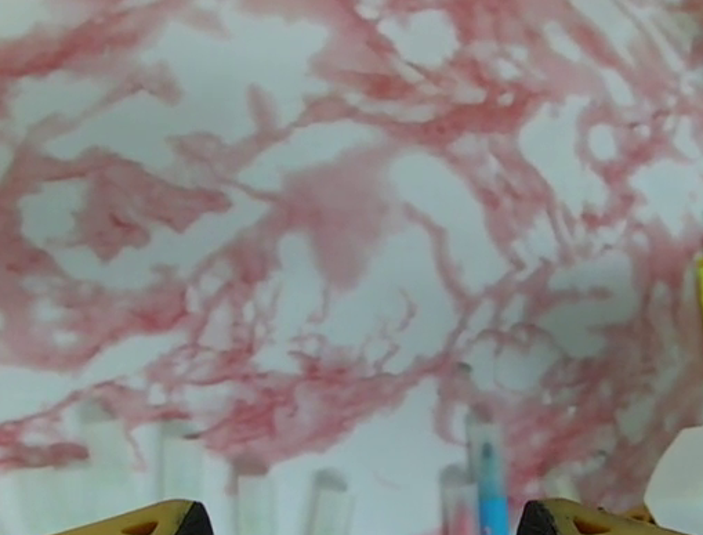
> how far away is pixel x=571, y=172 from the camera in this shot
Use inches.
12.8 inches
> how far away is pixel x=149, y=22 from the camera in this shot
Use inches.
9.5 inches
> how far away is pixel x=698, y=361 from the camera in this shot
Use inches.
13.5 inches
